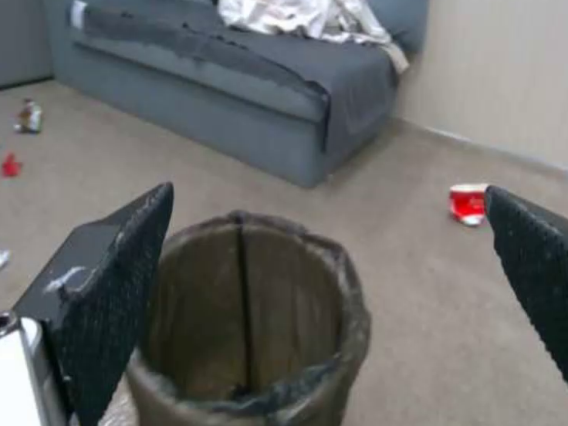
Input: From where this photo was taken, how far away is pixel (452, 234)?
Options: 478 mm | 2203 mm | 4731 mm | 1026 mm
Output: 1026 mm
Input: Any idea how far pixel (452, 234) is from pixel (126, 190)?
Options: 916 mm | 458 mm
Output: 916 mm
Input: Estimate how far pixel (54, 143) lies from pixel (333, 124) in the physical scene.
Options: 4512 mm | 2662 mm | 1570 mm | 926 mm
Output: 926 mm
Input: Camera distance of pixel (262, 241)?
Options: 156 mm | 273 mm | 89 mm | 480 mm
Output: 480 mm
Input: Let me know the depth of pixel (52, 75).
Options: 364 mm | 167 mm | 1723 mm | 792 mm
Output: 1723 mm
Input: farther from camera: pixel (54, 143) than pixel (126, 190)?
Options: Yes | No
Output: Yes
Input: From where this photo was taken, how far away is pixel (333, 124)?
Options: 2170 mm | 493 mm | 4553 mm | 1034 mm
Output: 1034 mm
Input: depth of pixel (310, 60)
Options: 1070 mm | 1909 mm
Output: 1070 mm
